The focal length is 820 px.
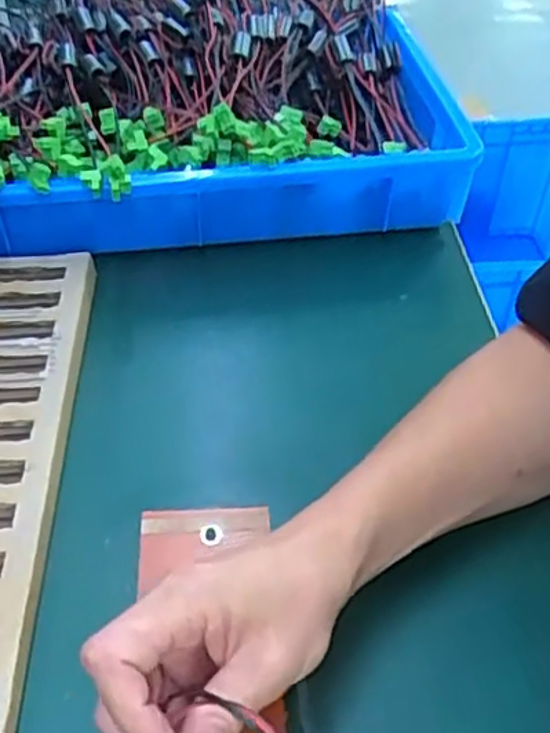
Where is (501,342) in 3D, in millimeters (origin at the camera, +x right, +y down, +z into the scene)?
(128, -14, 477)

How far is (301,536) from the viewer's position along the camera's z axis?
37.1 centimetres

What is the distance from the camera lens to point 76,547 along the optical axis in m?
0.444

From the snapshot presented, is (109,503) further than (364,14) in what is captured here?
No

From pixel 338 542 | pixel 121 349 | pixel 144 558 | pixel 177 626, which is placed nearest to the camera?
pixel 177 626

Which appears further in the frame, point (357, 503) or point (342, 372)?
point (342, 372)

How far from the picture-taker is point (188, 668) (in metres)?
0.348

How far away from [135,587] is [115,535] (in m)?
0.034

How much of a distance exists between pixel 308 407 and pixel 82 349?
0.156 m

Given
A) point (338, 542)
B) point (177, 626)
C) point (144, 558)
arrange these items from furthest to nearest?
1. point (144, 558)
2. point (338, 542)
3. point (177, 626)

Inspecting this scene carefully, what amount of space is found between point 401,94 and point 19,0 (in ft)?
1.127

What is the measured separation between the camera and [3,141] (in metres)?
0.579

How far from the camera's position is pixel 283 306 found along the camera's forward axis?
24.48 inches

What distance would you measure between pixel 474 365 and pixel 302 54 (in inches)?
15.22

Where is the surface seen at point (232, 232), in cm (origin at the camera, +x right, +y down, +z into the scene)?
(-3.3, -10.5, 64.0)

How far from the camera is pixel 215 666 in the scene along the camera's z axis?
13.51 inches

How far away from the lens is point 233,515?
46.2cm

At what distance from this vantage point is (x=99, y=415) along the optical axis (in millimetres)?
515

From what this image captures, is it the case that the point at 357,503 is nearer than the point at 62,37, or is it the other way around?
the point at 357,503

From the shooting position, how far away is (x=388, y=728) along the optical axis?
0.400 m

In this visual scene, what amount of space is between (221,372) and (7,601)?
223mm

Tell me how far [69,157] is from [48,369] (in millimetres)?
163

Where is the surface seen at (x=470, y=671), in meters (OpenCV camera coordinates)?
(0.098, 0.154, 0.423)
